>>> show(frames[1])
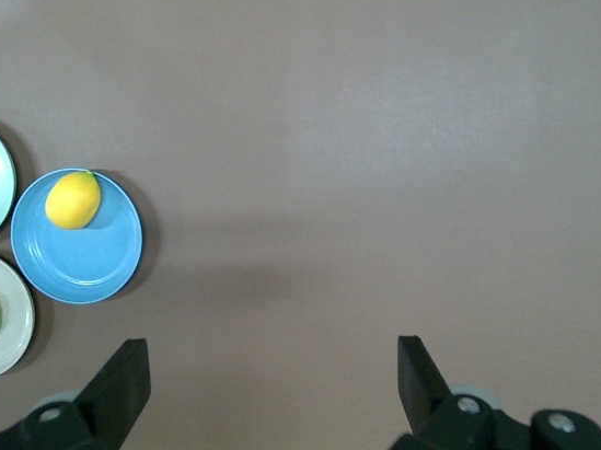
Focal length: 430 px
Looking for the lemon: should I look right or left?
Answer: Left
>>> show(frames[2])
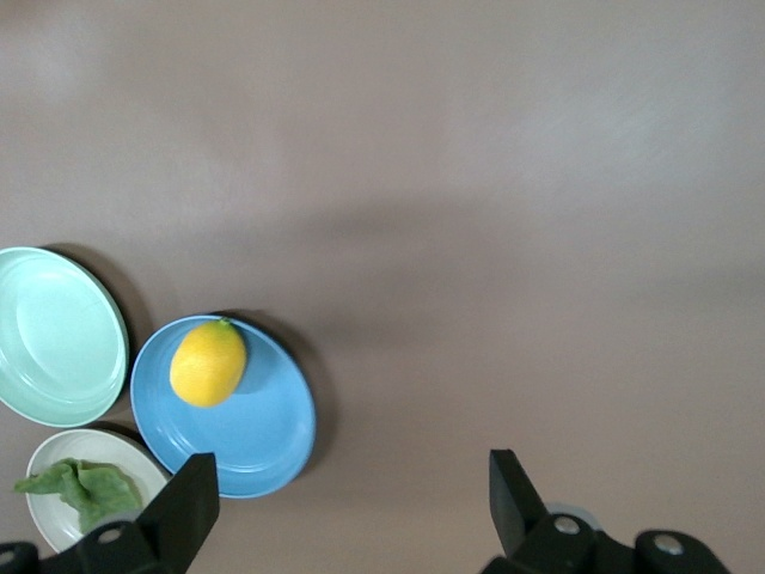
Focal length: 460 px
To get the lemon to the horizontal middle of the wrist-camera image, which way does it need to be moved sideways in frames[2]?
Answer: Right
